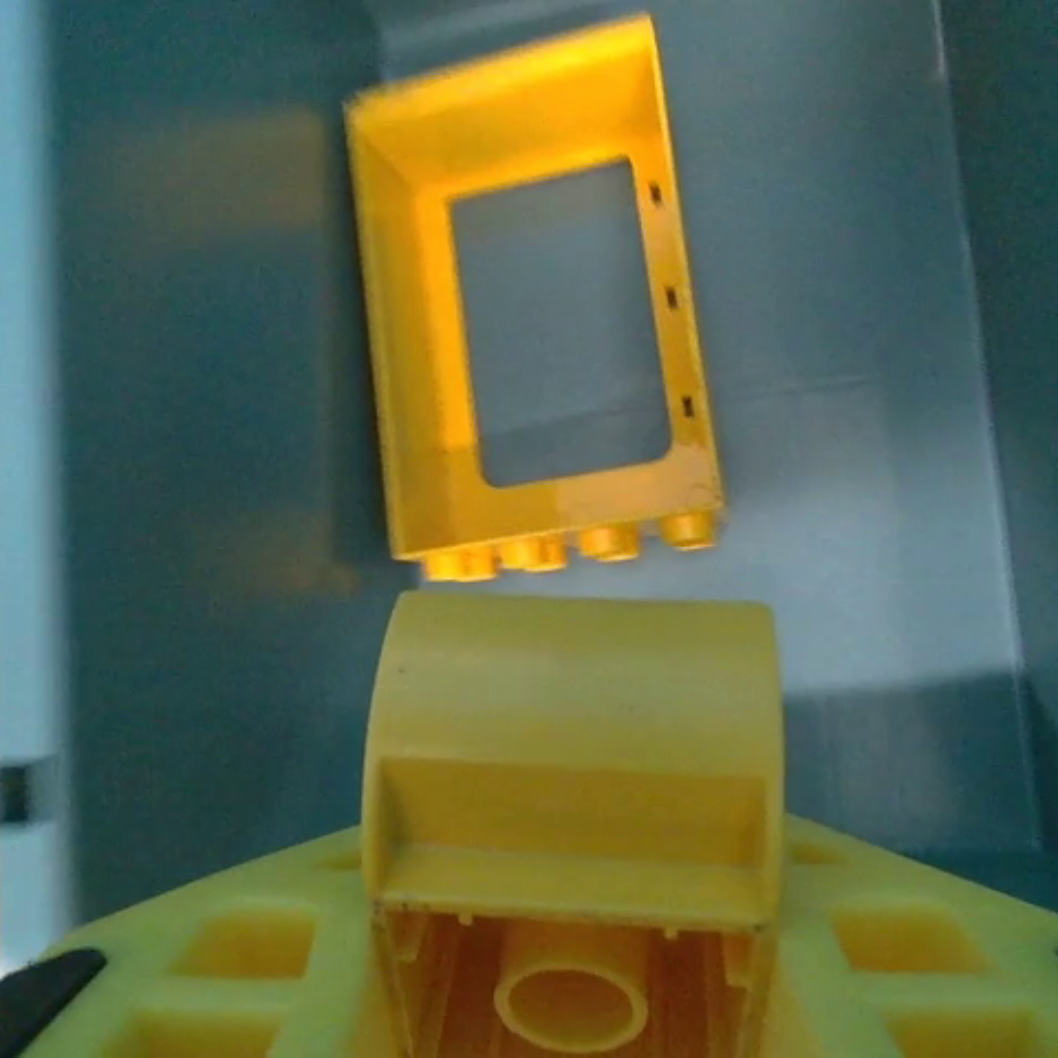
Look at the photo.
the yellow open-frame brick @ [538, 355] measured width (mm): 70
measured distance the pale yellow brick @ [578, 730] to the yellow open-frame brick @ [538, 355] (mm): 141
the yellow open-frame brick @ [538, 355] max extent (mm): 102
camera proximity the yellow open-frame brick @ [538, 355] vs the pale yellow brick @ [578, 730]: pale yellow brick
